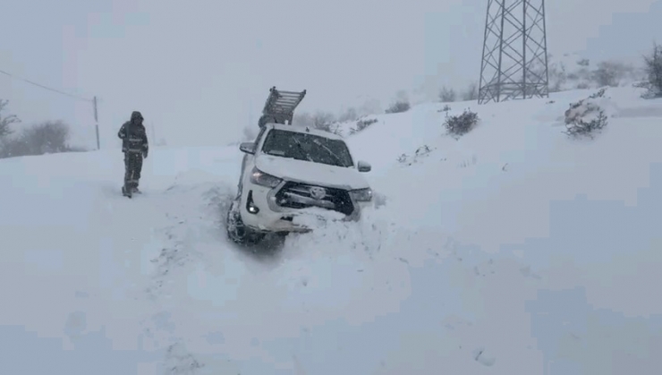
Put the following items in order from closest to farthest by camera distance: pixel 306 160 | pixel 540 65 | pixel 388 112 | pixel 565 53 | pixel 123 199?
pixel 306 160
pixel 123 199
pixel 388 112
pixel 540 65
pixel 565 53

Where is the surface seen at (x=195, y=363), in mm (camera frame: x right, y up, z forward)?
(-1061, -1380, 3242)

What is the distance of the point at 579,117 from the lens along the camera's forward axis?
27.2 feet

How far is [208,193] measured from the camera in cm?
858

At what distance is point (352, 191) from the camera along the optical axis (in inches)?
232

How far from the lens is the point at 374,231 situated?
593cm

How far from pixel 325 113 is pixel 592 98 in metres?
34.0

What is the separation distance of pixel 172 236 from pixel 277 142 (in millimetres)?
2243

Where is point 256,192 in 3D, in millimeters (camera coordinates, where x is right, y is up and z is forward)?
(-1016, -73, 5629)

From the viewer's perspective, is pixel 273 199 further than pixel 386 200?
No

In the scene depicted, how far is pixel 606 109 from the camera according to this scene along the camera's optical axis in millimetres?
8492

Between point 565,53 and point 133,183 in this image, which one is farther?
point 565,53

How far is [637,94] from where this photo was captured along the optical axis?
31.2 ft

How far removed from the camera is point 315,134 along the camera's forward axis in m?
7.38

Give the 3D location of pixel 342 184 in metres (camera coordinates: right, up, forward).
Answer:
(0.16, 0.04, 5.79)

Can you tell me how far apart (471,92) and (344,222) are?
26.8m

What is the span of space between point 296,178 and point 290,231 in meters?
0.71

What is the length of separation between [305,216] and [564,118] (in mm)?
7284

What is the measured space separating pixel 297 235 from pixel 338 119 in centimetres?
3236

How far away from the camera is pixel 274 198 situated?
5.47m

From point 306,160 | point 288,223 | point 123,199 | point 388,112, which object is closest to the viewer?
point 288,223

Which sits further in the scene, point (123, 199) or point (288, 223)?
point (123, 199)

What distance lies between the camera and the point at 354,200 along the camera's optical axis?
230 inches
